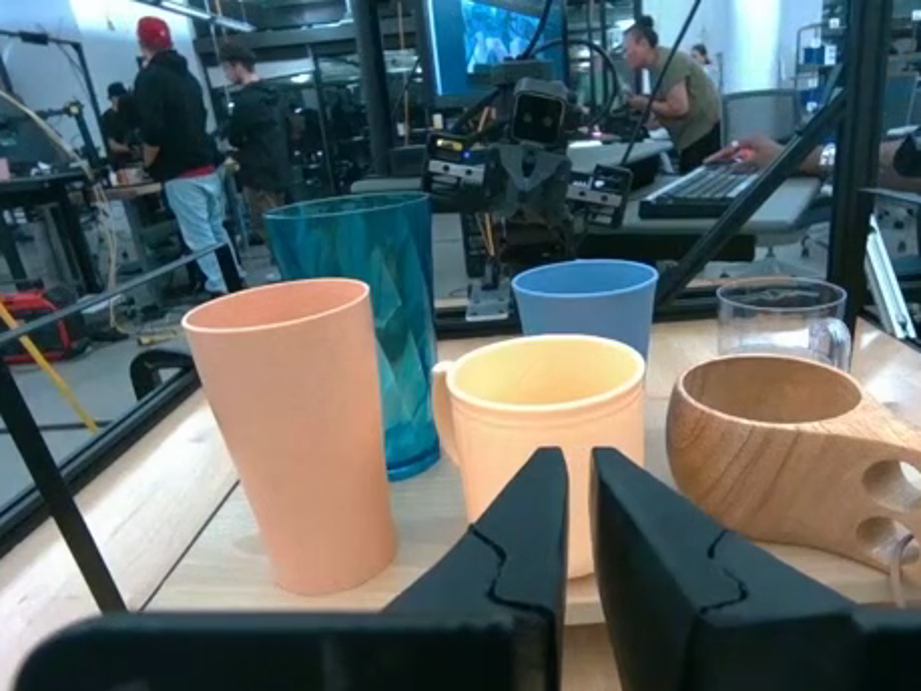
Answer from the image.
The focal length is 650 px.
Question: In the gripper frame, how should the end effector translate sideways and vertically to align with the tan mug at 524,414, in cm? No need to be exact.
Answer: 1 cm left and 4 cm down.

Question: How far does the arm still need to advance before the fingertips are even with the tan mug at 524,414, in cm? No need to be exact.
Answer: 12 cm.

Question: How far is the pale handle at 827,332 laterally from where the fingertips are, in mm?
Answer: 152 mm right.

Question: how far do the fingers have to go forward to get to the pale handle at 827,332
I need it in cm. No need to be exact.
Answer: 23 cm.

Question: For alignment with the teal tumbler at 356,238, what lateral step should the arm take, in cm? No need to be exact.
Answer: 9 cm left.

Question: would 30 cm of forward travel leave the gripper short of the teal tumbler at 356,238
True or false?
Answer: False.

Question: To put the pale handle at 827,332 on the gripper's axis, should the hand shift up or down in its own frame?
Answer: Down.

